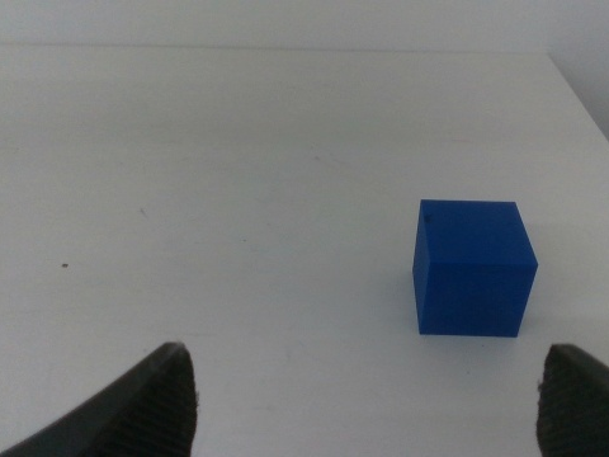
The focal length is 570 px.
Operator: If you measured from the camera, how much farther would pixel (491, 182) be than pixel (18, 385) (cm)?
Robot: approximately 12.9 centimetres
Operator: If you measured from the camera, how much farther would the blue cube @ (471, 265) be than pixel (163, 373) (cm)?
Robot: approximately 16.7 centimetres
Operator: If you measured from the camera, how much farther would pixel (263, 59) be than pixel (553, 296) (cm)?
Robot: approximately 26.6 centimetres
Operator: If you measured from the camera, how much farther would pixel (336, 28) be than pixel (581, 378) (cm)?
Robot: approximately 49.2 centimetres
